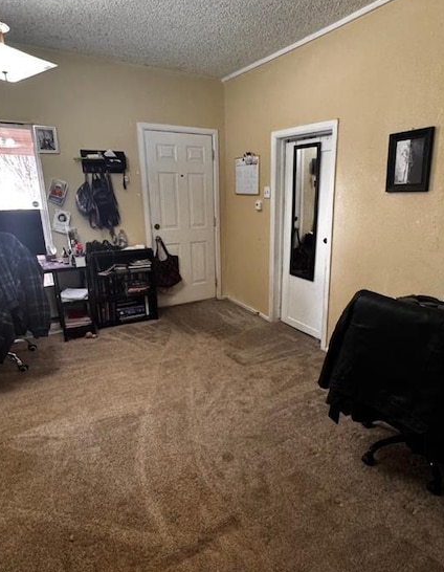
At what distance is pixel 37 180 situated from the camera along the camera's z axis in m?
3.65

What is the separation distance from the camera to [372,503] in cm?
168

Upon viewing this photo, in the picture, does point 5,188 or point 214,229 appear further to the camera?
point 214,229

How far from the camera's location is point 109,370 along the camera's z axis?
3.02m

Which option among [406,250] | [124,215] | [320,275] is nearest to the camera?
[406,250]

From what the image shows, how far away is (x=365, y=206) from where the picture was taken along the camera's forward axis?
2669mm

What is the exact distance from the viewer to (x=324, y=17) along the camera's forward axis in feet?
8.66

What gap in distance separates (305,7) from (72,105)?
2365 mm

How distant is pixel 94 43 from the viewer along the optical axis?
3321 mm

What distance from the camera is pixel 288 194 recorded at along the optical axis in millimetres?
3620

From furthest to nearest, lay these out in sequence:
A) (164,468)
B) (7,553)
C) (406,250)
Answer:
1. (406,250)
2. (164,468)
3. (7,553)

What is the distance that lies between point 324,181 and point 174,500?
269 centimetres

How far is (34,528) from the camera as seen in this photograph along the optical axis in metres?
1.64

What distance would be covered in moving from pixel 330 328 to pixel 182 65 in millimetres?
3137

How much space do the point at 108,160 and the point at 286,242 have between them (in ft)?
6.82

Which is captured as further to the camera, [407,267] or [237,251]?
[237,251]

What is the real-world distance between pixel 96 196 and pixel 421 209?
3.10m

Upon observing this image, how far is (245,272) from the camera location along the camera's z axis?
4376mm

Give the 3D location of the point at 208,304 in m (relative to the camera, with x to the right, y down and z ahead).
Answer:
(-0.15, 0.24, 4.63)

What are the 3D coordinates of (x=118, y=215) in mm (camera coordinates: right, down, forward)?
(-1126, -785, 4017)

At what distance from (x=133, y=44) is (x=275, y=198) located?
6.30ft

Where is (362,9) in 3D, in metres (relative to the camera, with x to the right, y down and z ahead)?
(1.01, -1.96, 2.46)

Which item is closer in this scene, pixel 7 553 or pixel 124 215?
pixel 7 553
